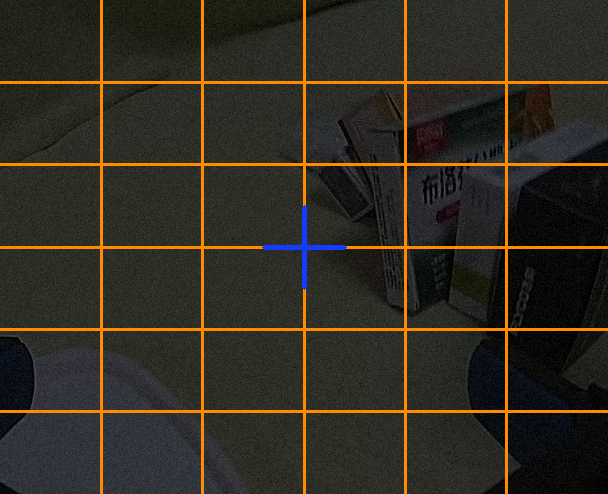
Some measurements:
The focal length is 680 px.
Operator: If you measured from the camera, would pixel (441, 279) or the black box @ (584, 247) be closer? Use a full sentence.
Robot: Looking at pixel (441, 279) and the black box @ (584, 247), what sits nearer the lens is the black box @ (584, 247).
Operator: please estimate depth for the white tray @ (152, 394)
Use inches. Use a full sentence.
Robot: The camera sees the white tray @ (152, 394) at a depth of 11.4 in.
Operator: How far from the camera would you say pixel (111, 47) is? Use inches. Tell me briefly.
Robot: The camera sees pixel (111, 47) at a depth of 22.6 in.
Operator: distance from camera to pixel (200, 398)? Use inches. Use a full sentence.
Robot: From the viewpoint of this photo, pixel (200, 398) is 12.1 in away.
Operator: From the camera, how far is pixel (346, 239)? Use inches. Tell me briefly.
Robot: Pixel (346, 239) lies at roughly 15.6 in from the camera.
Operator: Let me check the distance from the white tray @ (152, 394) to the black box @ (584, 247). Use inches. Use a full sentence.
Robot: The distance separating the white tray @ (152, 394) and the black box @ (584, 247) is roughly 7.6 in.
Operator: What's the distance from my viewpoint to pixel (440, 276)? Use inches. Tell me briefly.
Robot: The picture puts pixel (440, 276) at a depth of 13.0 in.
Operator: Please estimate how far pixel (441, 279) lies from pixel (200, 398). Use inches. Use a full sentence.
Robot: The segment joining pixel (441, 279) and pixel (200, 398) has a length of 5.0 in.
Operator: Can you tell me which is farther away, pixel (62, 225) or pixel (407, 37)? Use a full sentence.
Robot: In terms of distance to the camera, between pixel (62, 225) and pixel (407, 37) the larger belongs to pixel (407, 37).
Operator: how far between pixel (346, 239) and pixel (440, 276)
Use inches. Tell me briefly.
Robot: Going straight from pixel (346, 239) to pixel (440, 276) covers 3.2 in.
